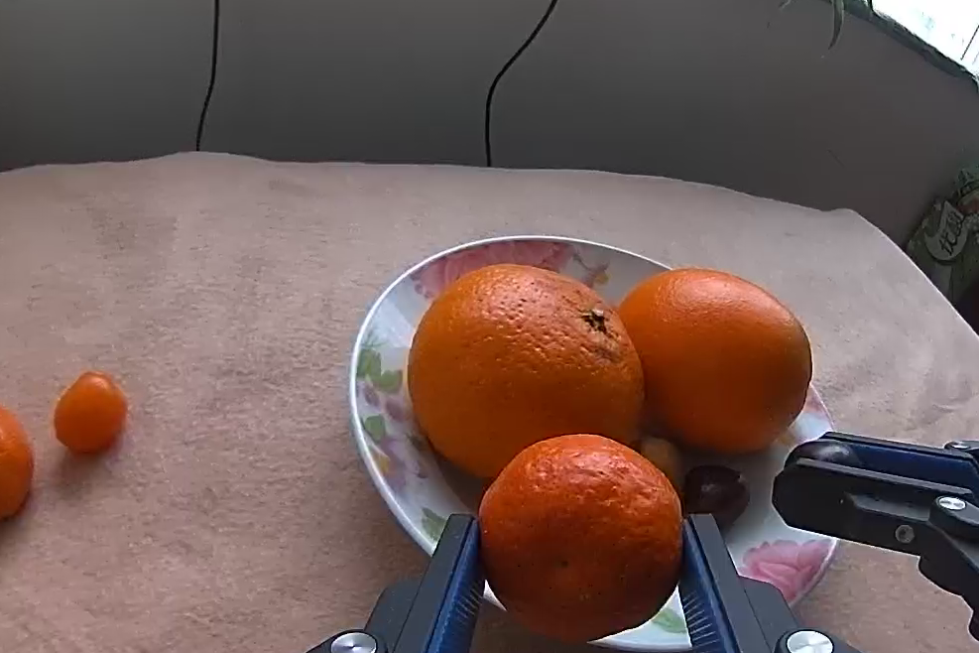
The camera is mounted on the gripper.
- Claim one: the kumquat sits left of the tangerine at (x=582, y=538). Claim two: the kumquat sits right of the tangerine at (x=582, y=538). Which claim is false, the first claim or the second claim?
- the second claim
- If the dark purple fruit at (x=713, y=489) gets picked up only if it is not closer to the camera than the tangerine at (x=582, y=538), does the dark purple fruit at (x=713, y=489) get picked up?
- yes
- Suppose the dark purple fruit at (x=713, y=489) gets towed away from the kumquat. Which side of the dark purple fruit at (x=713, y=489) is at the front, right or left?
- right
